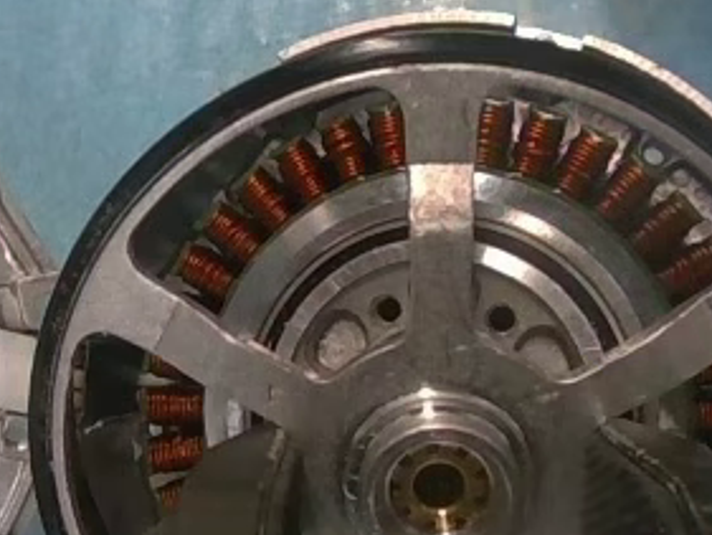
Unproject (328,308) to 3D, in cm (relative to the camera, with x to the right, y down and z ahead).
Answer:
(-0.3, 0.5, 10.7)

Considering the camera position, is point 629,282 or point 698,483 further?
point 629,282

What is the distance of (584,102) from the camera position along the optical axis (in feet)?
0.33

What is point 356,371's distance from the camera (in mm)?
100

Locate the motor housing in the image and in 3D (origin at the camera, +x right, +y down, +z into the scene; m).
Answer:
[449, 480], at (0.010, 0.022, 0.099)

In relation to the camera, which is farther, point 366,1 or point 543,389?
point 366,1

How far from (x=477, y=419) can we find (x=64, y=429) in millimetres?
47

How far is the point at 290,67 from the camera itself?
101 mm

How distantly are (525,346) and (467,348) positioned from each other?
11mm

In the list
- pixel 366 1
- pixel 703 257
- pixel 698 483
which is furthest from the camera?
pixel 366 1

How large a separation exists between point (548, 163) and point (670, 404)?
0.094ft

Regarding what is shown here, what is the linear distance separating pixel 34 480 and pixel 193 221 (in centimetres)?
3.7

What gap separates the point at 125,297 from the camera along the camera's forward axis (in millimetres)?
103

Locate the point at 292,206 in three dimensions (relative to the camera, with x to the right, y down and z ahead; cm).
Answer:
(-0.7, -0.6, 10.8)

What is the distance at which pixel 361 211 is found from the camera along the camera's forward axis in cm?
10.5

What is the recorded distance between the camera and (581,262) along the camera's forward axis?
10.5 centimetres

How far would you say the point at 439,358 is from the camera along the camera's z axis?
0.326 ft

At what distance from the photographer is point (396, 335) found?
102 millimetres
